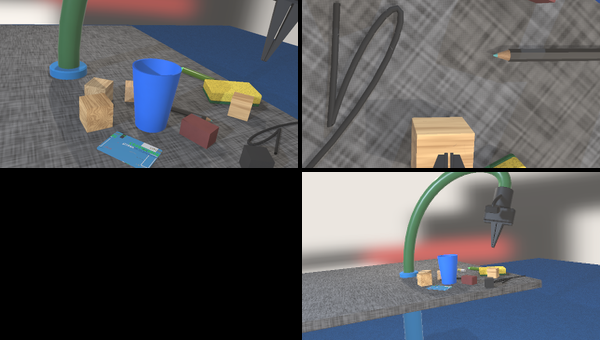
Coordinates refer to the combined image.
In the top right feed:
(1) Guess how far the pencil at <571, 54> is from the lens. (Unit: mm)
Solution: Its depth is about 274 millimeters.
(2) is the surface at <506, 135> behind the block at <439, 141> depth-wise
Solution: Yep.
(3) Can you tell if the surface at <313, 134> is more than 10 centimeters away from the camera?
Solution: Yep.
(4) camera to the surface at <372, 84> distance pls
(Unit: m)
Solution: 0.254 meters, roughly.
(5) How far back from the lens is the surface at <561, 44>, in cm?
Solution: Close to 28.1 centimeters.
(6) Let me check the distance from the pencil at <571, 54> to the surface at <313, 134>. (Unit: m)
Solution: Close to 0.200 meters.
